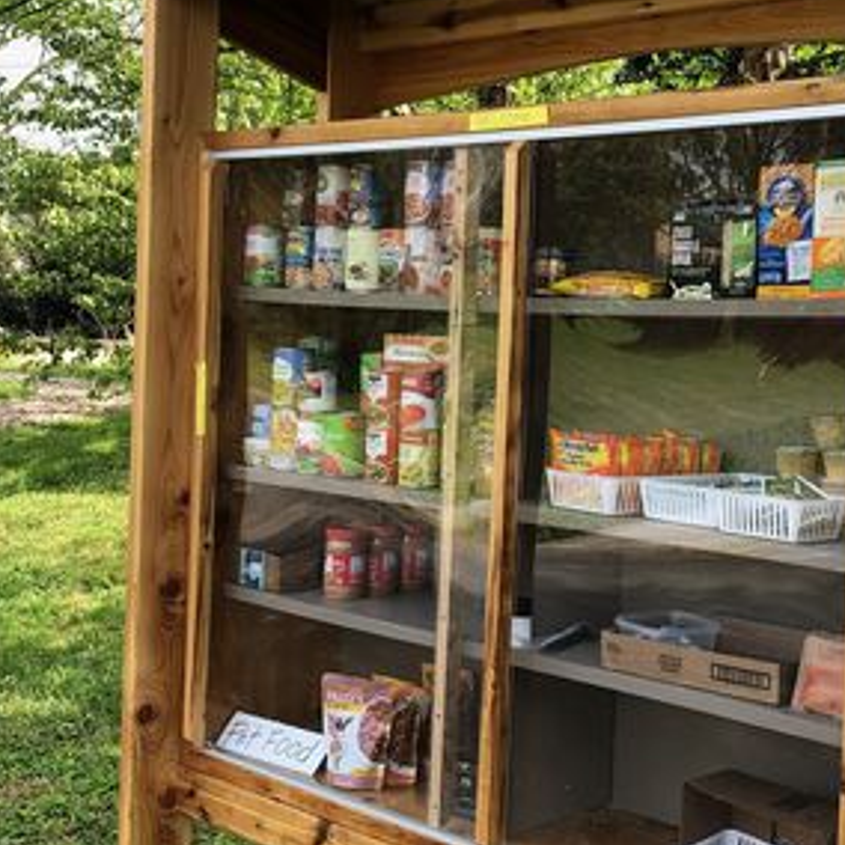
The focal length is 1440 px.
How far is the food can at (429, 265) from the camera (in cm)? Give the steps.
Edges: (426, 226), (426, 294)
True span ≈ 14.1 cm
Apparent span = 294 - 226 = 68 px
Depth = focal length * true span / apparent span = 1440 * 14.1 / 68 = 298.6 cm
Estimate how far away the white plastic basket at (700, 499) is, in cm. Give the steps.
Edges: (640, 492), (761, 488)
True span ≈ 22.6 cm
Apparent span = sqrt((761 - 640)^2 + (492 - 488)^2) = 121 px
Depth = focal length * true span / apparent span = 1440 * 22.6 / 121 = 269.0 cm
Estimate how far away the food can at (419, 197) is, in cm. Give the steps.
Edges: (422, 157), (421, 227)
True span ≈ 14.3 cm
Apparent span = sqrt((422 - 421)^2 + (227 - 157)^2) = 70 px
Depth = focal length * true span / apparent span = 1440 * 14.3 / 70 = 294.2 cm
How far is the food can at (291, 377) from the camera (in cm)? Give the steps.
Edges: (291, 345), (286, 407)
True span ≈ 14.2 cm
Apparent span = sqrt((291 - 286)^2 + (407 - 345)^2) = 62 px
Depth = focal length * true span / apparent span = 1440 * 14.2 / 62 = 329.8 cm
